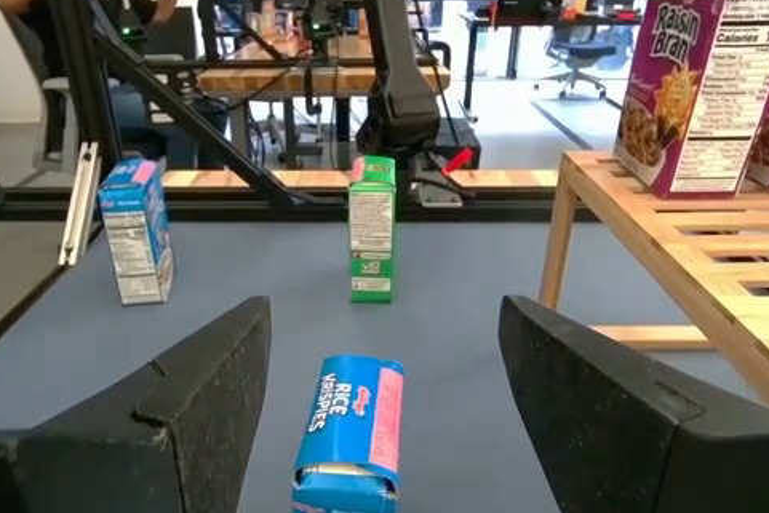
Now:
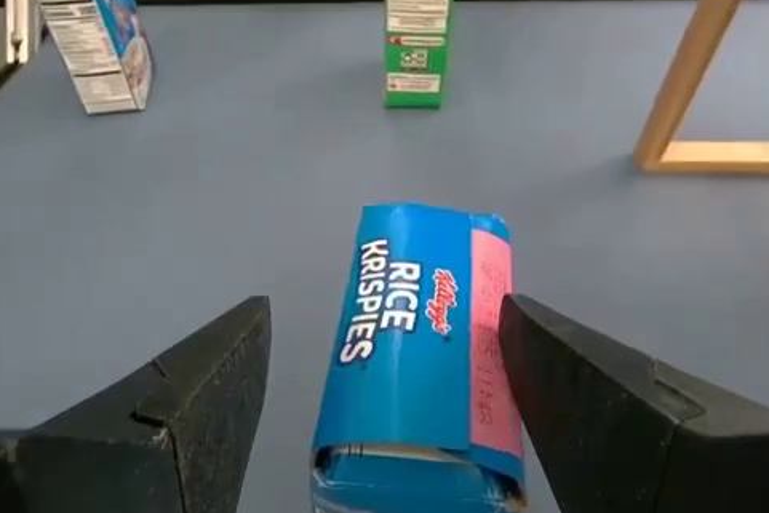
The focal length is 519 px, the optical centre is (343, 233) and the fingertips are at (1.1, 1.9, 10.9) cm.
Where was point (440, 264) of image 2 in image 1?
[362, 384]
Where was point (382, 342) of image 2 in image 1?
[330, 420]
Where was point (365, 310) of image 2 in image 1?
[321, 407]
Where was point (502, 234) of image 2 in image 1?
[400, 371]
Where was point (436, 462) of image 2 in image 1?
[355, 474]
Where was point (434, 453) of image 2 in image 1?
[353, 468]
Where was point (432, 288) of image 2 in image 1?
[356, 395]
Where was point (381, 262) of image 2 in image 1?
[331, 384]
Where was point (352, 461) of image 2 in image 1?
[313, 475]
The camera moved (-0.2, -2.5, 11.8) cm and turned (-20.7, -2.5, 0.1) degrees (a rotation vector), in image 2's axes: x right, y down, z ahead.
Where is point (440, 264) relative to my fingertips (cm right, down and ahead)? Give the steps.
In image 1: (362, 384)
Lens distortion: small
Without the rotation = (362, 384) rotated by (20.7, 2.5, -0.1) degrees = (384, 192)
Shift in y = 192 - 264 = -72 px
Pixels from centre = 192 - 233 = -41 px
Depth = (focal length * move down - pixels from centre * move ahead) / shift = (519 * (-2.5) - (-41) * 11.8) / (-72) = (-1297.5 - (-483.8)) / (-72) = -813.7 / (-72) = 11.3 cm
Right of the camera = (x - centre x) * depth / focal length = (440 - 343) * 11.3 / 519 = 2.1 cm
Down from the camera = (y - centre y) * depth / focal length = (264 - 233) * 11.3 / 519 = 0.7 cm
Offset = (right, down, depth) - fingertips = (2.1, 0.7, 11.3) - (1.1, 1.9, 10.9) = (1.0, -1.2, 0.4) cm
Is that point where the fingertips would close? maybe
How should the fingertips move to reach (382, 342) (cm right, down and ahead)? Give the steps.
In image 1: (330, 420)
Lens distortion: small
Without the rotation = (330, 420) rotated by (20.7, 2.5, -0.1) degrees = (353, 225)
Shift in y = 225 - 342 = -117 px
Pixels from centre = 225 - 233 = -8 px
Depth = (focal length * move down - pixels from centre * move ahead) / shift = (519 * (-2.5) - (-8) * 11.8) / (-117) = (-1297.5 - (-94.4)) / (-117) = -1203.1 / (-117) = 10.3 cm
Right of the camera = (x - centre x) * depth / focal length = (382 - 343) * 10.3 / 519 = 0.8 cm
Down from the camera = (y - centre y) * depth / focal length = (342 - 233) * 10.3 / 519 = 2.2 cm
Offset = (right, down, depth) - fingertips = (0.8, 2.2, 10.3) - (1.1, 1.9, 10.9) = (-0.3, 0.3, -0.6) cm
Is that point where the fingertips would close? yes
